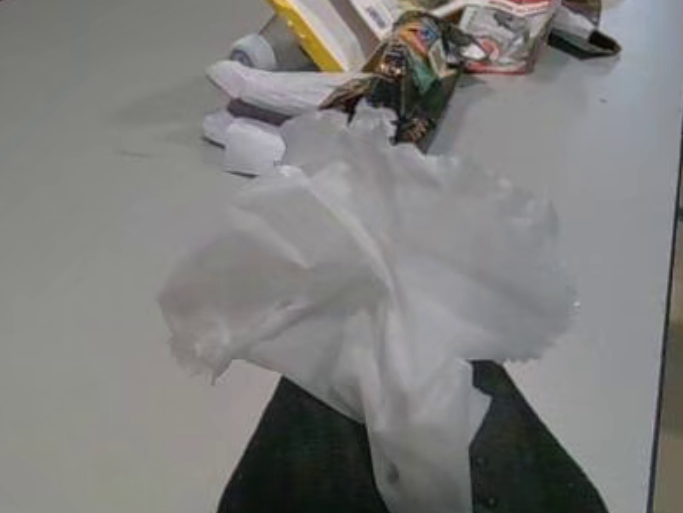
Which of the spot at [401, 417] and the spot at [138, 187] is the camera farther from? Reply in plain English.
Given the spot at [401, 417] and the spot at [138, 187], the farther one from the lens is the spot at [138, 187].
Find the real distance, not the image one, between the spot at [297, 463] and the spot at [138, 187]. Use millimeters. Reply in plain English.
A straight line from the spot at [297, 463] to the spot at [138, 187] would be 320 mm long.
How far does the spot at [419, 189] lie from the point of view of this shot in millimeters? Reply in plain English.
Relative to the camera, the spot at [419, 189] sits at a depth of 87 mm.
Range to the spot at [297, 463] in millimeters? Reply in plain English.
The image puts the spot at [297, 463] at a depth of 66 mm.
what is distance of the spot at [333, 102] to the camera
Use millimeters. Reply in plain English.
In camera coordinates, the spot at [333, 102] has a depth of 353 mm.
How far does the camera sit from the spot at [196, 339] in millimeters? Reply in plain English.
From the viewpoint of this photo, the spot at [196, 339] is 84 mm away.
